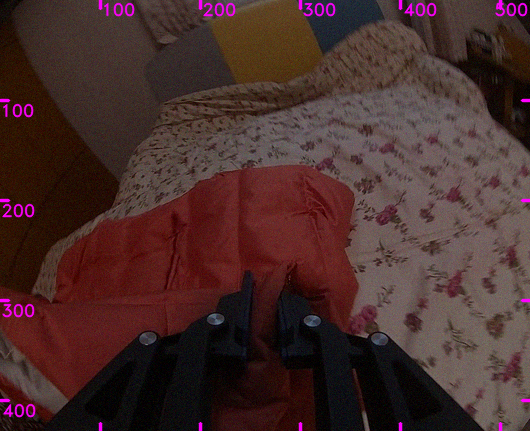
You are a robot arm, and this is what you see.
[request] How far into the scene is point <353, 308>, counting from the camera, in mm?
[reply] 168mm
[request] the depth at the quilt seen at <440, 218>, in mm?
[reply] 182mm
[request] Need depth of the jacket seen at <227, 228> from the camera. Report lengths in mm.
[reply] 188mm
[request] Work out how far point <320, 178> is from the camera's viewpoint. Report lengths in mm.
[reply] 212mm
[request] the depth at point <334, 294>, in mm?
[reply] 137mm
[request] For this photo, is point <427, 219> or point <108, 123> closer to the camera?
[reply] point <427, 219>
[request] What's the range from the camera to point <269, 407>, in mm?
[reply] 83mm
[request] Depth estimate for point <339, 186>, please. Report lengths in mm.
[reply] 214mm
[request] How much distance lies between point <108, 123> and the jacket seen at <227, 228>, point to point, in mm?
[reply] 1619mm
